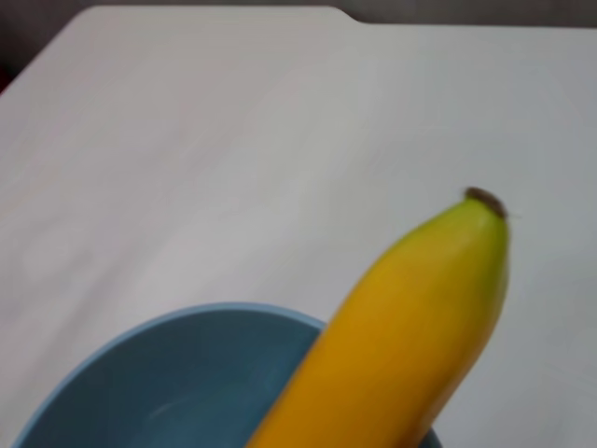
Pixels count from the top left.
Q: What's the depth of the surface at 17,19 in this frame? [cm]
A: Somewhere near 81.0 centimetres.
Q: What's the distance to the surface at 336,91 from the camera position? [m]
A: Close to 0.471 metres.
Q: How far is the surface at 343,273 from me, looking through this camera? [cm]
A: 36.3 centimetres or so.
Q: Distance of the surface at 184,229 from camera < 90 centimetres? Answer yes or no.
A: yes
